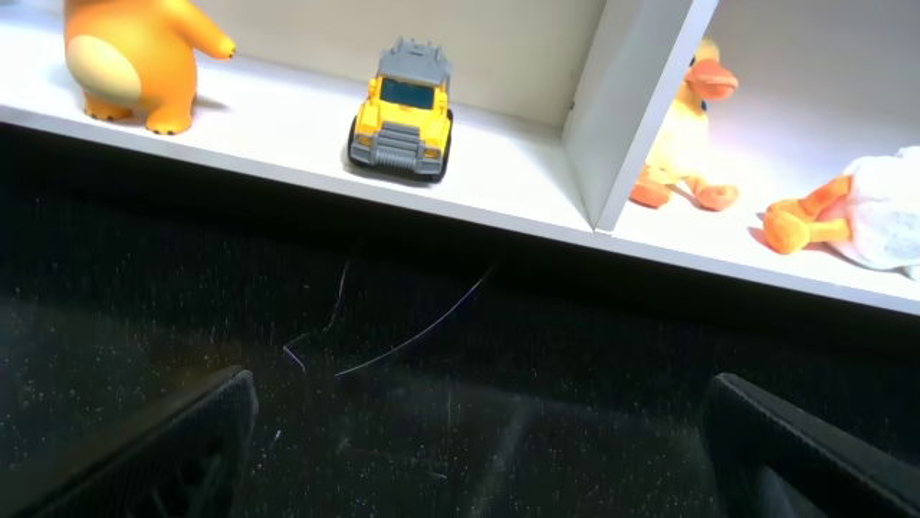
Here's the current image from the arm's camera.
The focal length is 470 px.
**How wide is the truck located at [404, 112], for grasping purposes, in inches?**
I'd say 2.1 in.

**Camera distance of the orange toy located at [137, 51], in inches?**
About 9.9 in.

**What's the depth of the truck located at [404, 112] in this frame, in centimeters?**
About 27.5 cm from the camera.

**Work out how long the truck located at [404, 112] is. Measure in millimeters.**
That's around 79 mm.

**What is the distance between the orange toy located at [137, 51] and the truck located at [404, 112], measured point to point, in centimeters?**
Straight line: 14.9 cm.

